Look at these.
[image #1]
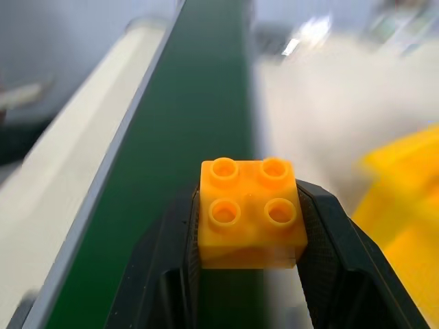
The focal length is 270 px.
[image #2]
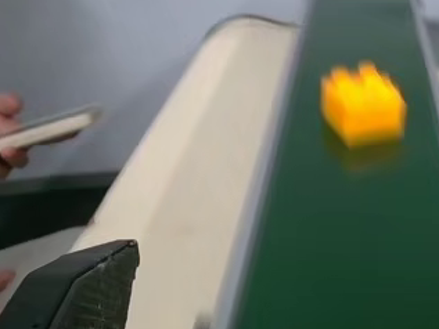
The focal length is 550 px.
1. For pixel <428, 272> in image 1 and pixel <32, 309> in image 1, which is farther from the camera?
pixel <428, 272> in image 1
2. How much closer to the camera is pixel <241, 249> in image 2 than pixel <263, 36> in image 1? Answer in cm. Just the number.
20.5
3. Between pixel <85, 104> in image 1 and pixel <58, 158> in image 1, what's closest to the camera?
pixel <58, 158> in image 1
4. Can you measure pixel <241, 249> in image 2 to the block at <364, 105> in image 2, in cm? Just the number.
9.8
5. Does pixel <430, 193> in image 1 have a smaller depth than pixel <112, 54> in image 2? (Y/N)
Y
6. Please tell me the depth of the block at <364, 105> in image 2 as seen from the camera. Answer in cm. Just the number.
24.6
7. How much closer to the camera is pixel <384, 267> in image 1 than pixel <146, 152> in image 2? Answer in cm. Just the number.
34.1
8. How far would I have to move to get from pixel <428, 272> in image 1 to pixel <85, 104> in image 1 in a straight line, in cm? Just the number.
32.8
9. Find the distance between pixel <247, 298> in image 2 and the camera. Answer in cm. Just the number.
16.8
